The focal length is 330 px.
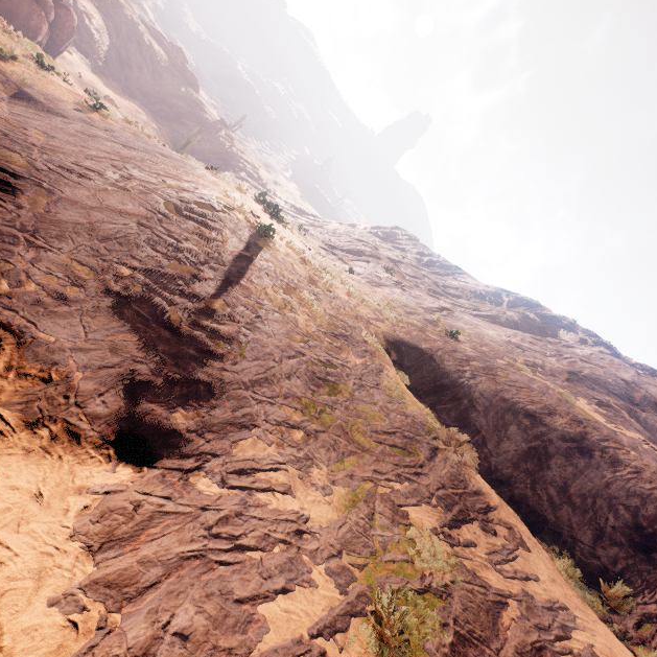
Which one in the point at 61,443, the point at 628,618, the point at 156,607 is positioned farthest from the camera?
the point at 628,618

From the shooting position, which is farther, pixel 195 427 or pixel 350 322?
pixel 350 322

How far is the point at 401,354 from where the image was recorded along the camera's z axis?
1161cm

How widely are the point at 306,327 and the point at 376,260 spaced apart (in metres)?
23.9

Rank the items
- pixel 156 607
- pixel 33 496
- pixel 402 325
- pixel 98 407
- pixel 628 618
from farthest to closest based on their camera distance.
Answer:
pixel 402 325 → pixel 628 618 → pixel 98 407 → pixel 33 496 → pixel 156 607

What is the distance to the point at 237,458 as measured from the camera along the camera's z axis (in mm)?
5033

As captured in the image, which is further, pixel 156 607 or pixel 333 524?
pixel 333 524

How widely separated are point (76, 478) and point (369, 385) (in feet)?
19.9

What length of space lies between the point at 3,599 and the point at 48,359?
272 cm

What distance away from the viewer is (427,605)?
14.2 feet

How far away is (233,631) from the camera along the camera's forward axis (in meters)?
3.20

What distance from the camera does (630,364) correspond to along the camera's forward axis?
90.0ft

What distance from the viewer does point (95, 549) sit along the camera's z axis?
350 cm

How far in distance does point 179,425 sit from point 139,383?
2.97ft

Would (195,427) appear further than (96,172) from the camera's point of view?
No

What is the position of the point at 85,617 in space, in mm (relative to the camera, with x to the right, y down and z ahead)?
(-2143, 2546, 2936)

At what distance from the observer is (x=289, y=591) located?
12.2ft

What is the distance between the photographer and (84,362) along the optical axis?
189 inches

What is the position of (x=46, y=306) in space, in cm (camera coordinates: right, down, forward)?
(-410, -32, 487)

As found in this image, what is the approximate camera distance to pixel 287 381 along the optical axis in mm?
6813

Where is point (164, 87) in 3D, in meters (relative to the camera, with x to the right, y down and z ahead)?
(-24.72, -36.39, 50.57)

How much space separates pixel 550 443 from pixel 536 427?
55cm

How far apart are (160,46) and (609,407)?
73.0 m
